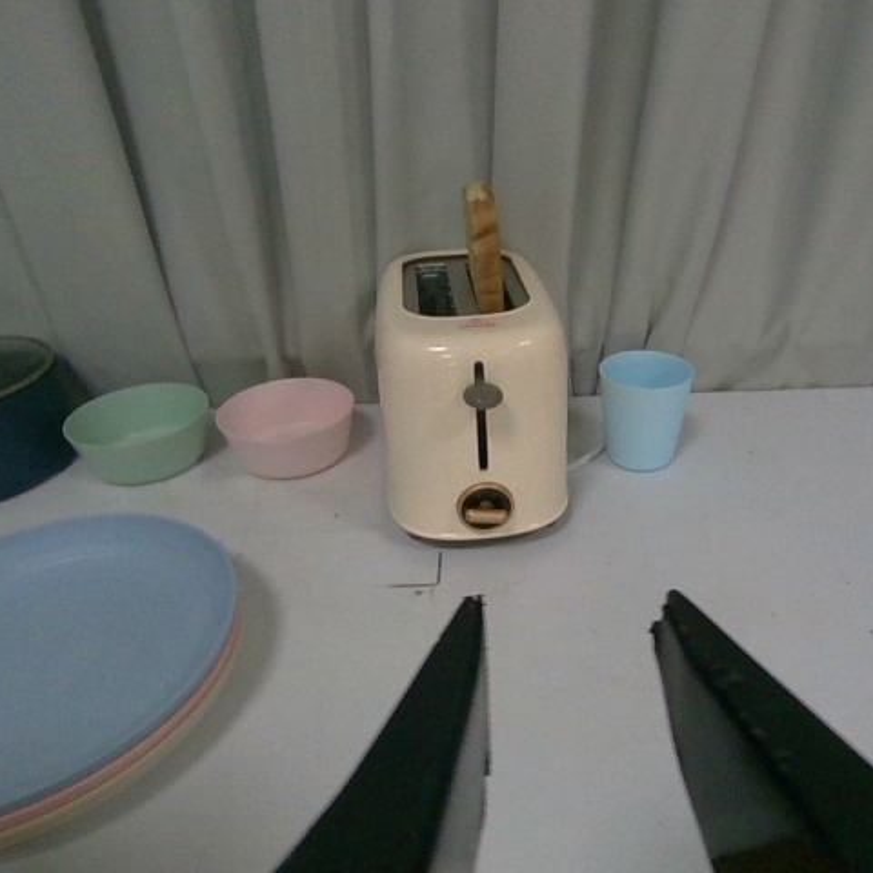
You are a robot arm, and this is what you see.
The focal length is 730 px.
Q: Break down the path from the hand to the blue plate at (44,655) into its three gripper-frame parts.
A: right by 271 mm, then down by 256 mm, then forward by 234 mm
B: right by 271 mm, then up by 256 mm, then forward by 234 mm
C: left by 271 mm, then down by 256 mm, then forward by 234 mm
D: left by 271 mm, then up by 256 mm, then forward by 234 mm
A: C
